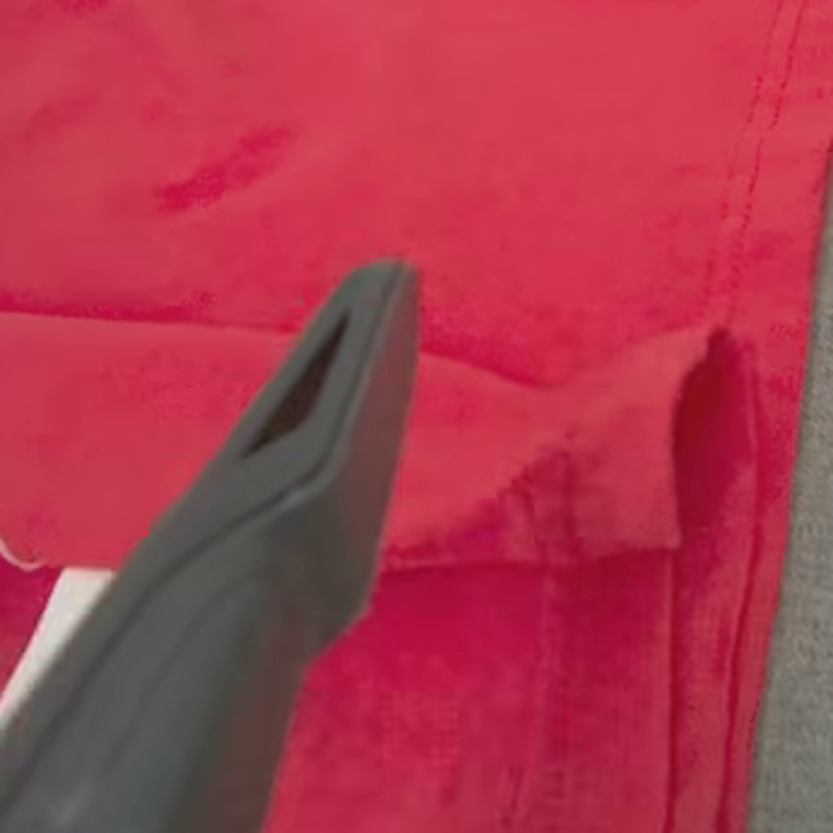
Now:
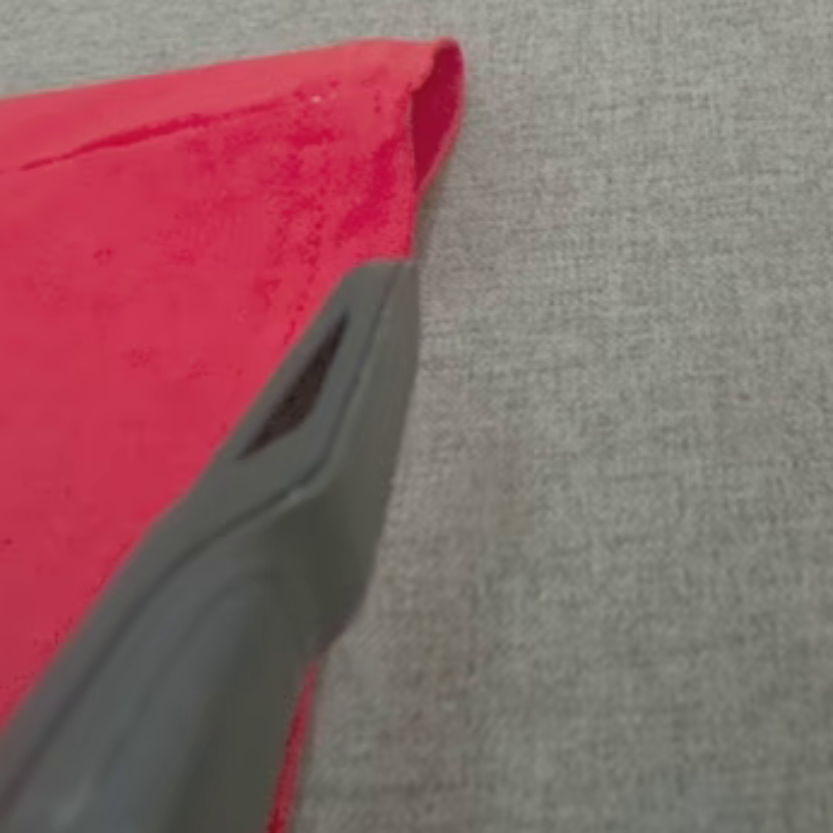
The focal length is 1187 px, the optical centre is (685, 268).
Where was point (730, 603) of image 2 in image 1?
out of view
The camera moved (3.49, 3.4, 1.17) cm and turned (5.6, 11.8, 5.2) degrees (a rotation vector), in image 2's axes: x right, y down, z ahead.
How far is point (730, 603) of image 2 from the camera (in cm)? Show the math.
In image 1: out of view, so can't triangulate
Depth ≈ 11.6 cm
